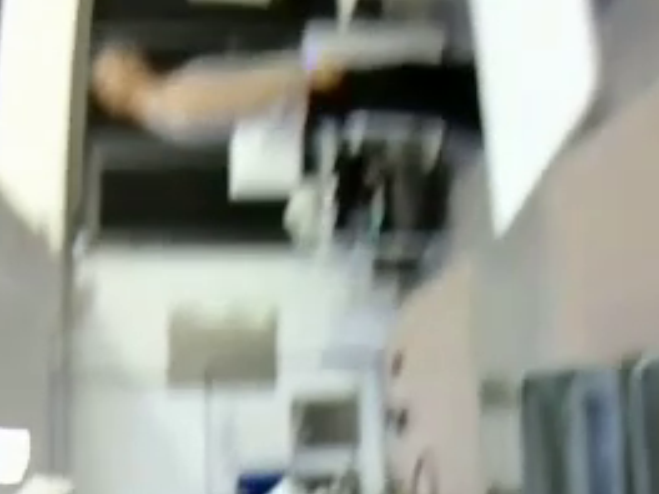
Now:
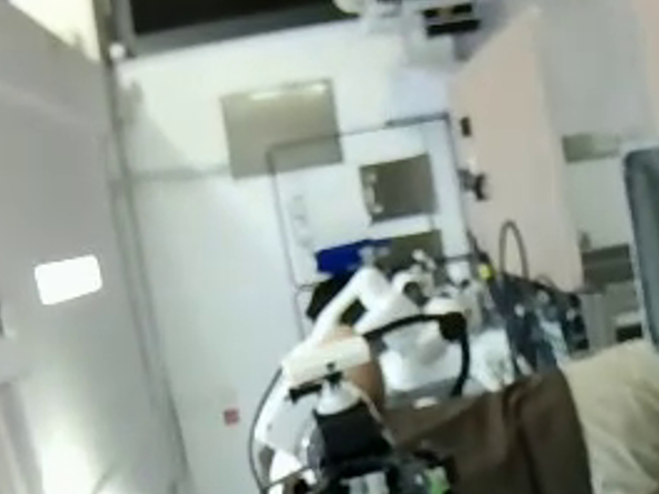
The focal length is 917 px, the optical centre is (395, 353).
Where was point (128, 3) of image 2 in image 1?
[98, 204]
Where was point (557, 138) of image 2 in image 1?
[477, 383]
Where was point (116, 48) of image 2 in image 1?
[78, 244]
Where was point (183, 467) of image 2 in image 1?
out of view
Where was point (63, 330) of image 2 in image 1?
out of view
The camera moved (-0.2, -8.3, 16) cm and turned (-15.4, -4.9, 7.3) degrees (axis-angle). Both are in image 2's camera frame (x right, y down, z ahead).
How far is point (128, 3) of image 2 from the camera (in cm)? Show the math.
In image 1: (98, 204)
Lens distortion: too large to triangulate
Estimated depth ≈ 604.0 cm
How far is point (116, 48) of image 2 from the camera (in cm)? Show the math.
In image 1: (78, 244)
Lens distortion: too large to triangulate
Estimated depth ≈ 601.6 cm
